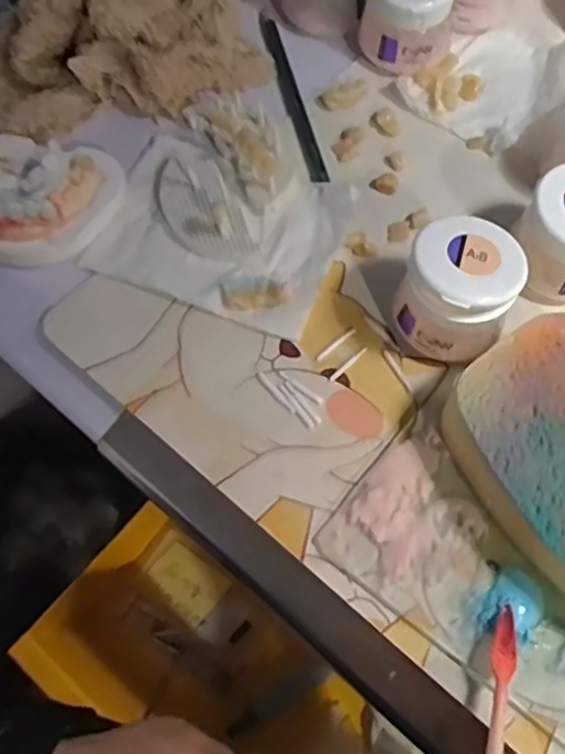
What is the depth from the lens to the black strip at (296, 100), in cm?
38.5
